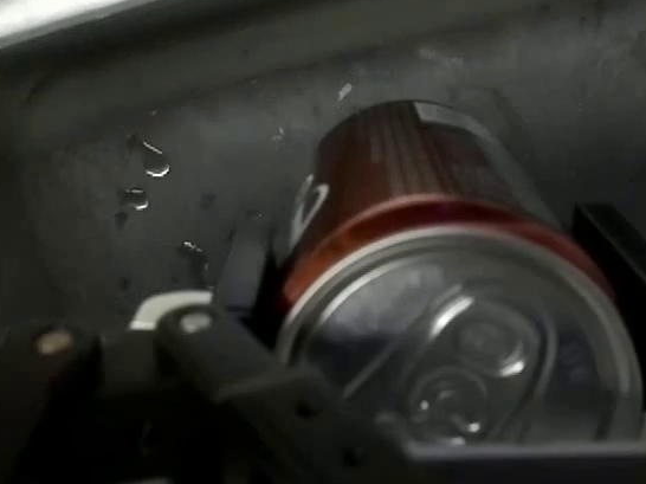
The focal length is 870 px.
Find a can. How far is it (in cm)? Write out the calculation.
Position in the image: (453, 316)
Edges: (284, 277), (597, 268)
Size in the image = √((597 - 284)² + (277 - 268)²) = 313 px
Actual size ≈ 4.5 cm
Depth = focal length × actual size / size in the image = 870 × 4.5 / 313 = 12.5 cm
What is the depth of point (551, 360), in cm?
12.1
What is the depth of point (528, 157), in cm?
35.2
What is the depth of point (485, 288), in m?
0.12
